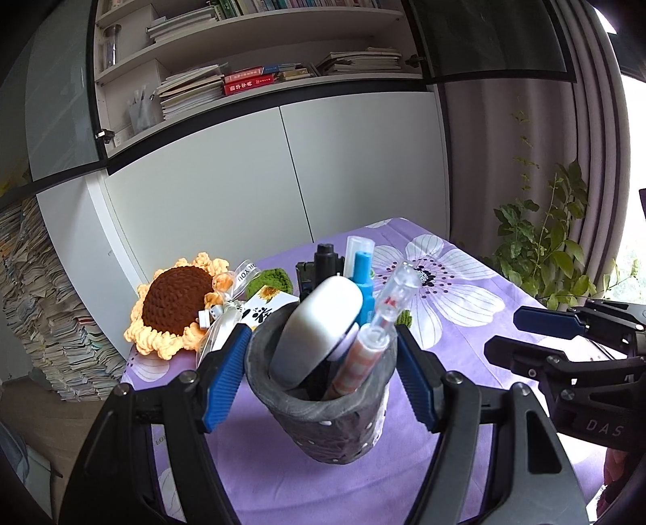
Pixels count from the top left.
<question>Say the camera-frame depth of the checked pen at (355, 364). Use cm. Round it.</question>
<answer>Close to 7 centimetres.</answer>
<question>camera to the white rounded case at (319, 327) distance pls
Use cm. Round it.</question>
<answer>I'd estimate 7 centimetres.</answer>
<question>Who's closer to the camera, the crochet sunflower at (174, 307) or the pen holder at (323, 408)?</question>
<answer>That would be the pen holder.</answer>
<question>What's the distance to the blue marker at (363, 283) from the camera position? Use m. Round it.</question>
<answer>0.08 metres, roughly.</answer>
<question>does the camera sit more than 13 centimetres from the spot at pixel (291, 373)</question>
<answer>No</answer>
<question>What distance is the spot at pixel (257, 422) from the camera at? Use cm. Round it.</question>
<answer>19 centimetres or so.</answer>
